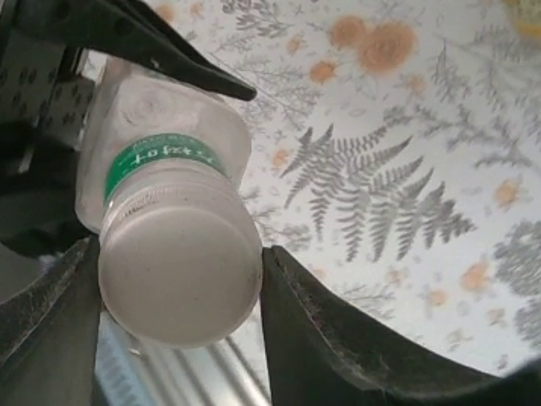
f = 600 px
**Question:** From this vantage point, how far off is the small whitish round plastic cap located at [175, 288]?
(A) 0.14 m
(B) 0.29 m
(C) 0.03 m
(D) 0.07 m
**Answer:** (A) 0.14 m

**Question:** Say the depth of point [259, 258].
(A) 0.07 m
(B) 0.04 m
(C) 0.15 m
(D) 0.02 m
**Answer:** (C) 0.15 m

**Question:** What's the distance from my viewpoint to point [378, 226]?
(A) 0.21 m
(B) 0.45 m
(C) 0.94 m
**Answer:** (B) 0.45 m

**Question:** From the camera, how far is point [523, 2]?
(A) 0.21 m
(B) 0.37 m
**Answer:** (B) 0.37 m

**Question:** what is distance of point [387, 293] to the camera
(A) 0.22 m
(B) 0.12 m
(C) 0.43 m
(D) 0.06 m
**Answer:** (C) 0.43 m

